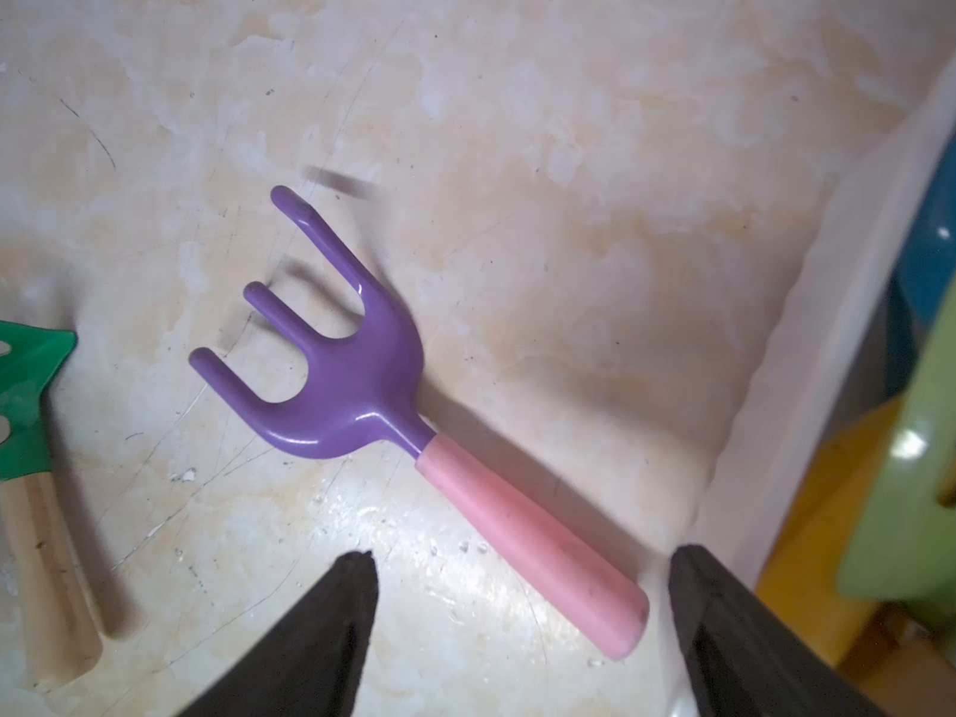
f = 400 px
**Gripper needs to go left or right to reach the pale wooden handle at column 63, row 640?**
left

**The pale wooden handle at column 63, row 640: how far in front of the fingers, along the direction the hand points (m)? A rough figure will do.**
0.04 meters

